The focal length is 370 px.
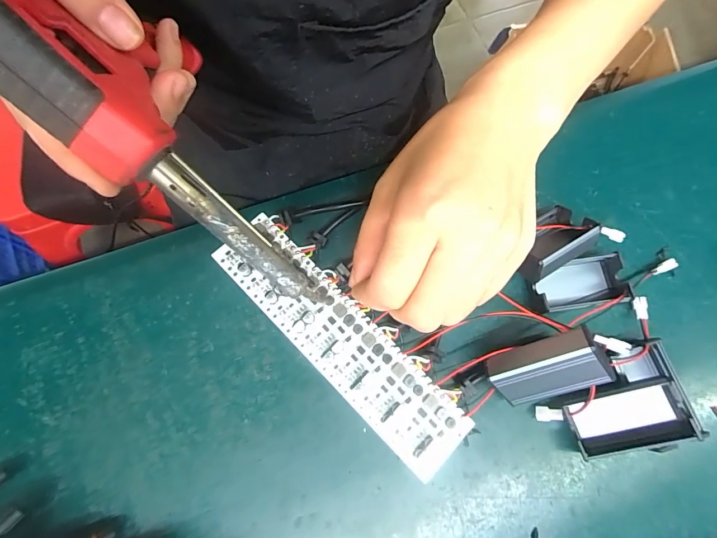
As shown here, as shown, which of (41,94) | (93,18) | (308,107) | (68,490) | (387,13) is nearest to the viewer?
(41,94)

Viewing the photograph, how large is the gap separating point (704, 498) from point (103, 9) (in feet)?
1.219

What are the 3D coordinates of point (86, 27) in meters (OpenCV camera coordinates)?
(-0.114, -0.102, 0.158)

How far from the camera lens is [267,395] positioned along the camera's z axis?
0.697ft

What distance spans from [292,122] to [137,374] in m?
0.237

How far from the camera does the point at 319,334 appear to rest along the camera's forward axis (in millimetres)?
217

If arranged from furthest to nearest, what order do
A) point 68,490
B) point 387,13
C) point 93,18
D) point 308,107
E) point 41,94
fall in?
1. point 308,107
2. point 387,13
3. point 68,490
4. point 93,18
5. point 41,94

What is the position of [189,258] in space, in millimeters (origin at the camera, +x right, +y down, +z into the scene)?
(-104, -6, 230)

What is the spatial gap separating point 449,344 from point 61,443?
0.221 meters

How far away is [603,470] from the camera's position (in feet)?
0.665

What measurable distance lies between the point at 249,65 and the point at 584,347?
0.852 ft

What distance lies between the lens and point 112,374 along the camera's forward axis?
0.700ft

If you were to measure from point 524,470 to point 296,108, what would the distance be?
0.980 ft

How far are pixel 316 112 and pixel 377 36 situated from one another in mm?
80

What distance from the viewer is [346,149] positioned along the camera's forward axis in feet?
1.166

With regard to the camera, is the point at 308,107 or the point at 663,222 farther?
the point at 308,107

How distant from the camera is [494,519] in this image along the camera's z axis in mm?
197

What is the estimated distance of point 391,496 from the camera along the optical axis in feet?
0.658

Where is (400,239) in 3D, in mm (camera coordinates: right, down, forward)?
(17, -12, 154)

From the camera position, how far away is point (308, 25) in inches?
9.11

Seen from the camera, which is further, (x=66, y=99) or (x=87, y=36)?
(x=87, y=36)

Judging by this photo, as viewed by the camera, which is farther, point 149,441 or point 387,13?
point 387,13

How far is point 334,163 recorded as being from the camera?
0.362 m
